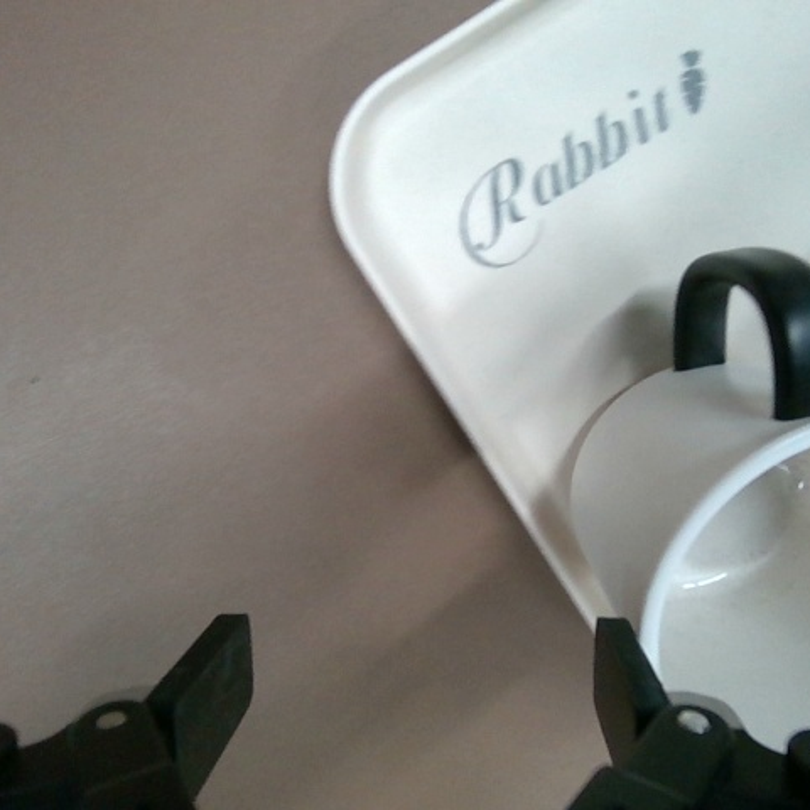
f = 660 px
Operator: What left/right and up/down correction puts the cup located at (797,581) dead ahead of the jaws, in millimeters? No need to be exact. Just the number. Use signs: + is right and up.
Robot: 119, 3
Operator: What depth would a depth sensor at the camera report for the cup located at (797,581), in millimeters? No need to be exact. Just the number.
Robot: 212
